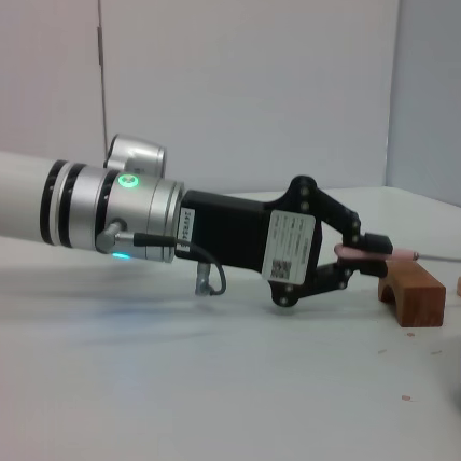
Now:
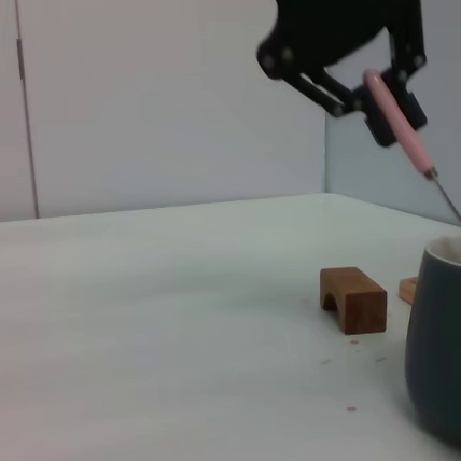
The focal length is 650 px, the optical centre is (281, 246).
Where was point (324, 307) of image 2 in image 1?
[382, 299]
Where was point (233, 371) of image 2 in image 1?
[293, 354]
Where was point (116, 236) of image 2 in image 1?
hidden
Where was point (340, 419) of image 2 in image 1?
[396, 406]
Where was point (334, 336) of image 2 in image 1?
[391, 328]
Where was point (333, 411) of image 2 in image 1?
[389, 399]
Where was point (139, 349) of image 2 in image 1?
[205, 328]
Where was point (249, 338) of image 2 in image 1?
[309, 324]
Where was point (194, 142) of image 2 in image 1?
[259, 131]
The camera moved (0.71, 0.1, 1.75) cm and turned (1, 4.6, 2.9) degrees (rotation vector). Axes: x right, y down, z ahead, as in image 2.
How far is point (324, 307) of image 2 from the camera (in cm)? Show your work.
Match in image 1: (382, 299)
Lens distortion: small
Without the rotation = (382, 299) rotated by (-1, -4.6, -2.9) degrees = (332, 306)
Disparity in x = 332 - 324 = 8 px, too small to triangulate
Depth by eye ~ 48.4 cm
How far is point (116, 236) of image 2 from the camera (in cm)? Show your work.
Match in image 1: hidden, so can't triangulate
Depth by eye ~ 71.7 cm
